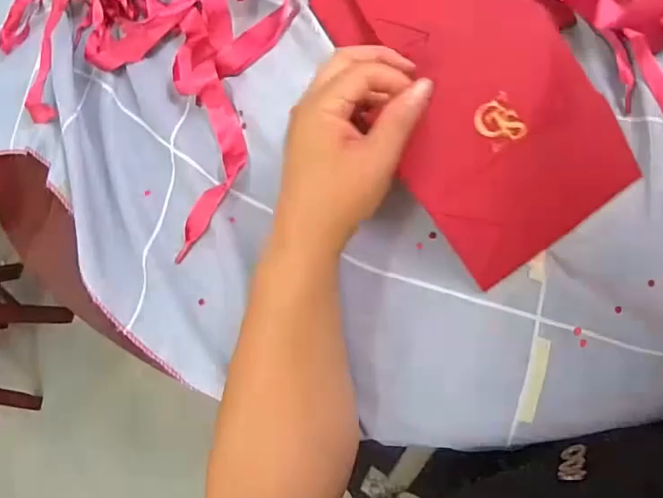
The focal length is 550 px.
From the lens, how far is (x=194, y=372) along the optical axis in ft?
1.354

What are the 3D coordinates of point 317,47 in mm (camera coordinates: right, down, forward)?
(-15, -158, 415)

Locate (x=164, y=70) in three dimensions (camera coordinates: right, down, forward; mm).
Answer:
(-150, -152, 449)

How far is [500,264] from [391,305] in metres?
0.079

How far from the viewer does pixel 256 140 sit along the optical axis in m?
0.417

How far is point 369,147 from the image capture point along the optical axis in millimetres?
309

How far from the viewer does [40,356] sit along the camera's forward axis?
147.8 centimetres

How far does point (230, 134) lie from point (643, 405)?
1.187 feet

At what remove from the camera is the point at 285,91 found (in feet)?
1.377

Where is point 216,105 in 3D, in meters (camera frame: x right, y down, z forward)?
(-0.093, -0.111, 0.420)

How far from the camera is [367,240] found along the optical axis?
1.255 ft

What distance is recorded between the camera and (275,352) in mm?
323

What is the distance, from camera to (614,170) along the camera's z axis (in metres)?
0.334

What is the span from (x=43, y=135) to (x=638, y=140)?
51.9cm

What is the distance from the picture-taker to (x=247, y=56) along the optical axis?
1.384 ft
